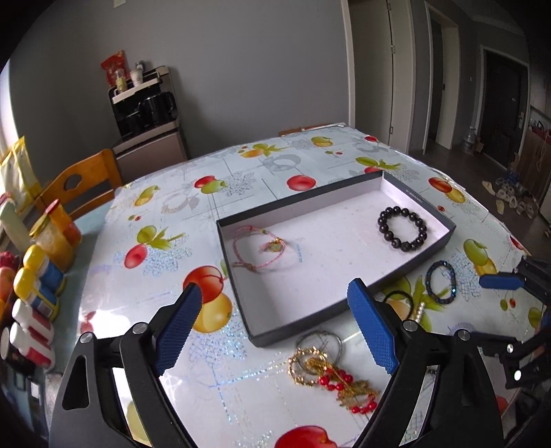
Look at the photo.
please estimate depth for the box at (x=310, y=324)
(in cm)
About 18.7 centimeters.
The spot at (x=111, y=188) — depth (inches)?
Close to 21.1 inches.
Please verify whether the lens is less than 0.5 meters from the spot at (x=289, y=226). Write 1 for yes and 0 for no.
1
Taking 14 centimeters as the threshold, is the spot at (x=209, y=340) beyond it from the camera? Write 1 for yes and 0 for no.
1
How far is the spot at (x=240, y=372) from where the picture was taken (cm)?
It's about 16.9 centimeters away.
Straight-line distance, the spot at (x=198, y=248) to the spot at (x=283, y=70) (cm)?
Around 138.5 centimeters.
